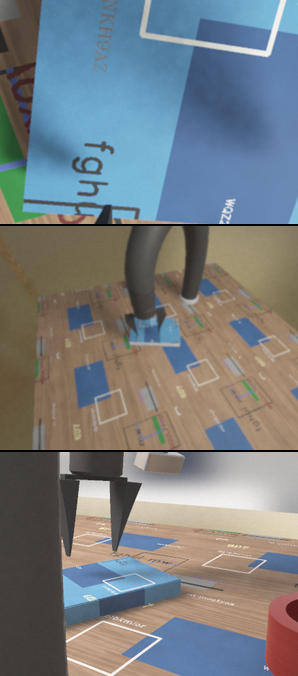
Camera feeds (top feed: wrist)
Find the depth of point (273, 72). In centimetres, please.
Around 14.3 centimetres.
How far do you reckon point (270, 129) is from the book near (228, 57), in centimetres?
Around 3.6 centimetres.
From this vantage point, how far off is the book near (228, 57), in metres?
Around 0.139 metres.
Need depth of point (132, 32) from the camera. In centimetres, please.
Around 13.0 centimetres.
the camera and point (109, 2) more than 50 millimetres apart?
Yes.
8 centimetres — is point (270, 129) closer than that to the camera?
No.
